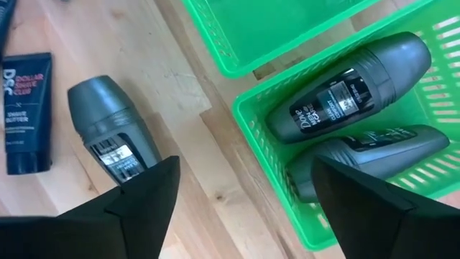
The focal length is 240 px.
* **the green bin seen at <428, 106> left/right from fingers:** Right 5.4 inches.
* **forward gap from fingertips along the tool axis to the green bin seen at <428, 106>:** 2.9 inches.
